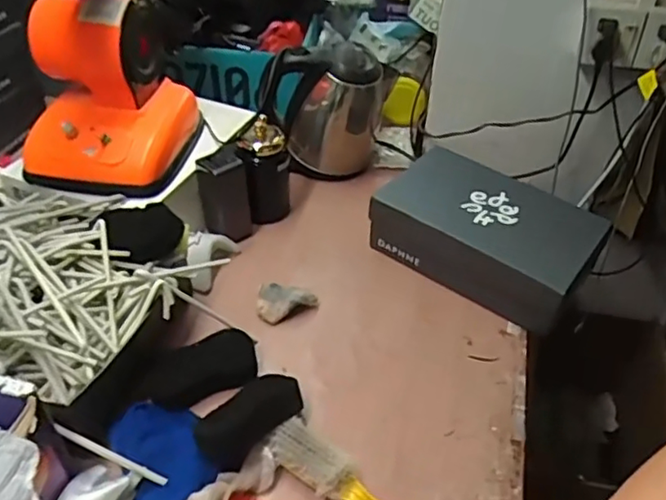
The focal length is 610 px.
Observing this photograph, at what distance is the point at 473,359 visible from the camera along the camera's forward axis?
764mm

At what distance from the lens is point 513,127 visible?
960 mm

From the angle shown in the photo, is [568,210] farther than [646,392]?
No

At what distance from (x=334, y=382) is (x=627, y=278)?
0.669 metres

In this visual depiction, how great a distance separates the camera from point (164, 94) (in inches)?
34.52

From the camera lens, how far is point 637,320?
1.191 metres

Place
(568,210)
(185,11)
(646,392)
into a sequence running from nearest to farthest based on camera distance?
1. (568,210)
2. (185,11)
3. (646,392)

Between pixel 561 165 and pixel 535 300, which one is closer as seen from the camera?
pixel 535 300

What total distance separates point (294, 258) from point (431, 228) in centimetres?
20.9

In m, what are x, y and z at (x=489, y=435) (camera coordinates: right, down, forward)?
(0.179, 0.213, 0.682)

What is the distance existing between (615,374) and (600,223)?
648 mm

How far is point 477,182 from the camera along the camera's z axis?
866 millimetres

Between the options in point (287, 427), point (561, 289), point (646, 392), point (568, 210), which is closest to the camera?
point (287, 427)

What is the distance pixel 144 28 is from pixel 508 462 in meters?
0.697

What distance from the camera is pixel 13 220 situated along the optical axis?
71.3 centimetres

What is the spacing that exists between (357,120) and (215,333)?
0.438 metres

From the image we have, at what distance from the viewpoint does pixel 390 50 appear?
1162 mm

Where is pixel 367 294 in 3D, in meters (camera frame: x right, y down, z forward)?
(0.050, 0.062, 0.857)

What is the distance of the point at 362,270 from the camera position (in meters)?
0.893

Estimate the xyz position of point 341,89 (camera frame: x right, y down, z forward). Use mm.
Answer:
(14, -247, 930)

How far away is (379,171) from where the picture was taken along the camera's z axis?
3.441 feet

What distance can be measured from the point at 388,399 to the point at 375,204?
0.902ft

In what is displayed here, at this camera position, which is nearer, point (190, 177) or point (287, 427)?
point (287, 427)
